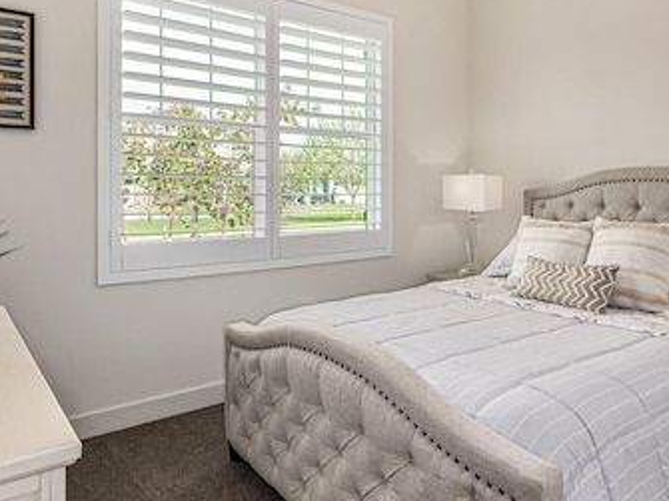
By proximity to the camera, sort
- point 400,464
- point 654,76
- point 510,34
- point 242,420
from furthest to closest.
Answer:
point 510,34, point 654,76, point 242,420, point 400,464

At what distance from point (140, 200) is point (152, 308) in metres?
0.56

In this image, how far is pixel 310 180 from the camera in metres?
3.55

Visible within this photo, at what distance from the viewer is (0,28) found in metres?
2.63

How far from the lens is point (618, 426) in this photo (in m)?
1.45

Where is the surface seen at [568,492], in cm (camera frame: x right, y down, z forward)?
(53, 54, 129)

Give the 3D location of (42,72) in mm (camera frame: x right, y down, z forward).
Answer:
(-1306, -822, 2752)

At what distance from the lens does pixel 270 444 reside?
7.25 feet

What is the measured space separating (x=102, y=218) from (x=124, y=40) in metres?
0.88

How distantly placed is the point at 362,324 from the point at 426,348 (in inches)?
14.7

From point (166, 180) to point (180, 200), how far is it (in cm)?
12

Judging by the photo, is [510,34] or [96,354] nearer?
[96,354]

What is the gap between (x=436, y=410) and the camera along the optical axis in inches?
56.4

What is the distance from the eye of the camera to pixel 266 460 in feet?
7.37

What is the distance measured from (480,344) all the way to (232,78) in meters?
2.07

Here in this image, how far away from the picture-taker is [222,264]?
3.30m

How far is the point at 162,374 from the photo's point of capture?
322cm

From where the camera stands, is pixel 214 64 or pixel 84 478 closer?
pixel 84 478

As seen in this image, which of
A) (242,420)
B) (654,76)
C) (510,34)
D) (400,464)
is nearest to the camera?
(400,464)

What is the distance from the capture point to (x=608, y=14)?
3.20 m

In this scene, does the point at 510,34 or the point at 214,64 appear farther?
the point at 510,34

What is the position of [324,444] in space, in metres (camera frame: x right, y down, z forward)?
(-0.02, 0.60, 1.89)

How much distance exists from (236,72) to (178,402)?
1787 mm
